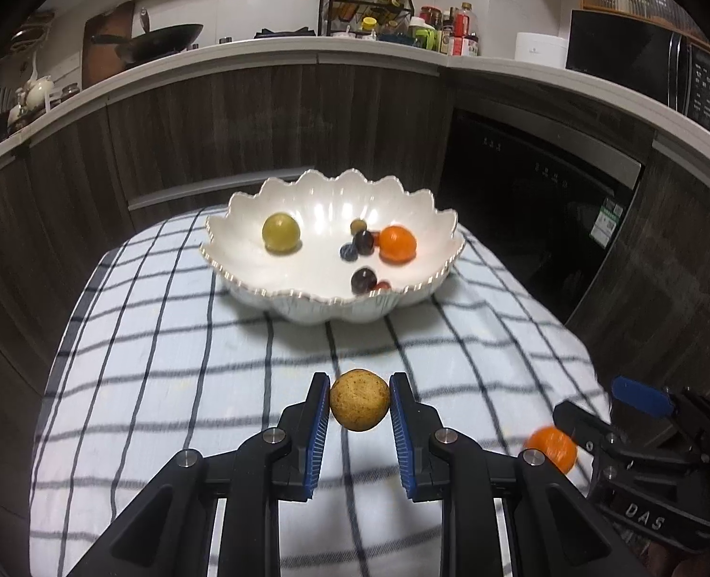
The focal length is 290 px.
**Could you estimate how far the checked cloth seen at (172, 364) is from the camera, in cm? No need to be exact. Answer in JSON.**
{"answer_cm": 23}

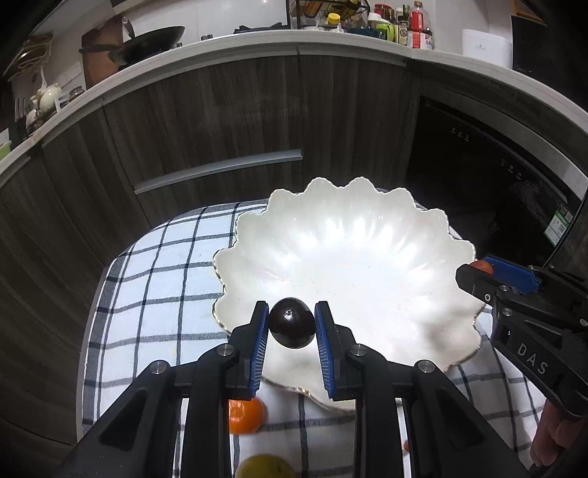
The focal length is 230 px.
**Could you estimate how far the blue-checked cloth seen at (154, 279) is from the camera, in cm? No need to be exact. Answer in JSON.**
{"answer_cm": 28}

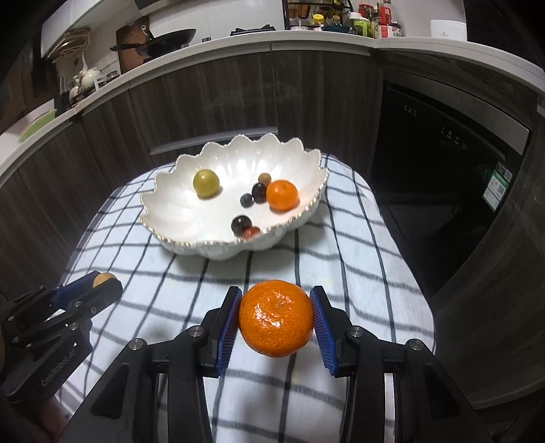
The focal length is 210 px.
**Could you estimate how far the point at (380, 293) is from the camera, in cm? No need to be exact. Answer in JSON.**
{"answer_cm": 20}

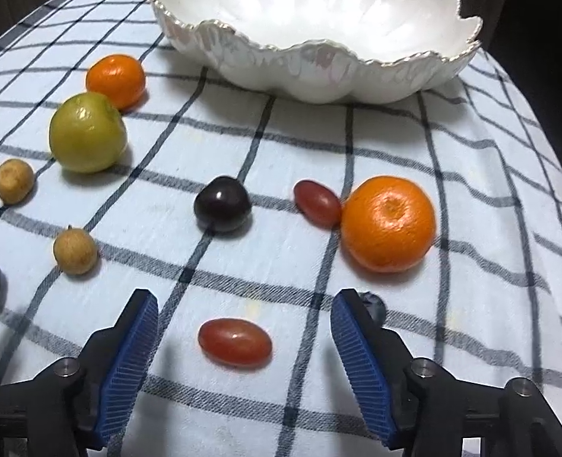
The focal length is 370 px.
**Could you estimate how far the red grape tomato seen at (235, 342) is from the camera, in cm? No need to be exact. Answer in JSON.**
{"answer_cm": 14}

